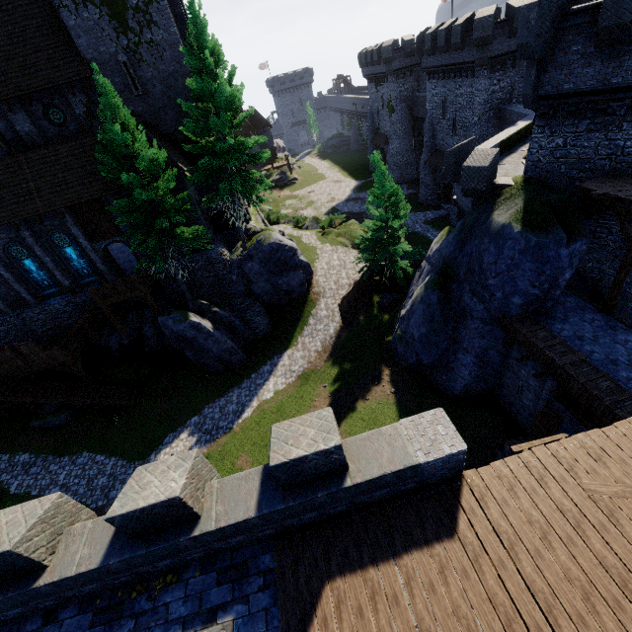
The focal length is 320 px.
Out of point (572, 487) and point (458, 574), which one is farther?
point (572, 487)

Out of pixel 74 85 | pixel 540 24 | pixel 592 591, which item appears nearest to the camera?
pixel 592 591

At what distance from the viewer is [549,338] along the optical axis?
13.8m

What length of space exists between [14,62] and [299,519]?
1155 inches

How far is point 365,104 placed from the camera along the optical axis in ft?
200

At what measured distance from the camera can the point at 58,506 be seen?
21.5ft

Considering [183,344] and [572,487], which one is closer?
[572,487]

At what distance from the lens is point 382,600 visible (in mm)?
5383

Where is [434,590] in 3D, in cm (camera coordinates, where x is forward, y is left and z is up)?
(535, -201, -464)

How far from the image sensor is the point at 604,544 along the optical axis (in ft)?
17.5

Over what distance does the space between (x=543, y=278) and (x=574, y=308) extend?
2.30 metres

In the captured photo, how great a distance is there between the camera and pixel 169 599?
607cm

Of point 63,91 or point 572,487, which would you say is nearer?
point 572,487

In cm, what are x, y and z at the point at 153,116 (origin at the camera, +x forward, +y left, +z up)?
(2153, 1107, 1363)

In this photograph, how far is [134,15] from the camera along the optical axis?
61.3ft

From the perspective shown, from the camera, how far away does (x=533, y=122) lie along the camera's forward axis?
581 inches

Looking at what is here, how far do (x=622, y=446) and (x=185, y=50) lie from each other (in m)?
22.5

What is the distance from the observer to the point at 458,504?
6238 millimetres

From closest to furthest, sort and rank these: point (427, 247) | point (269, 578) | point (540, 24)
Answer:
point (269, 578)
point (540, 24)
point (427, 247)

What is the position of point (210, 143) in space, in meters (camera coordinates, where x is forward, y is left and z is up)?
(18.77, 6.25, 10.23)

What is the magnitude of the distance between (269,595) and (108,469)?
19.8 metres

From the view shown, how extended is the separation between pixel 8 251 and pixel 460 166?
1201 inches

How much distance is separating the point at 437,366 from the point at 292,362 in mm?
10423
